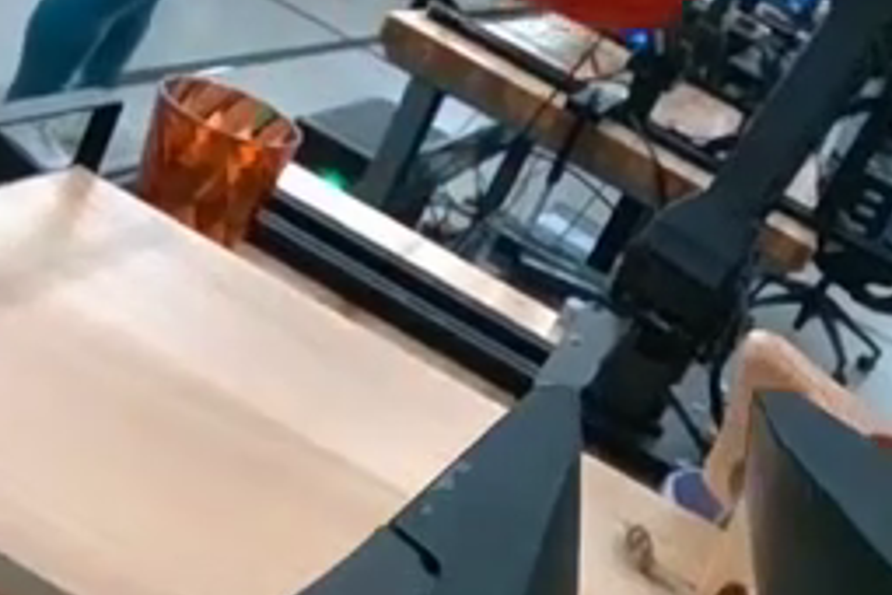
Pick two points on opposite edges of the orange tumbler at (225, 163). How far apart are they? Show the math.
True size ~ 8.2 cm
Edge pixels: (151, 121), (269, 188)
Size in pixels = sqrt((269 - 151)**2 + (188 - 121)**2) = 136 px
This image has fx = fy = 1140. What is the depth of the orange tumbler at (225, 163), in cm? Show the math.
Distance = focal length * true size / size in pixels = 1140 * 8.2 / 136 = 68.7 cm
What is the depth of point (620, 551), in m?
0.38
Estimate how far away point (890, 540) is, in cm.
7.4
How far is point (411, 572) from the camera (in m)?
0.07
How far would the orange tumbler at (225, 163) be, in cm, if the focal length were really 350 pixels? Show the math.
Distance = focal length * true size / size in pixels = 350 * 8.2 / 136 = 21.1 cm
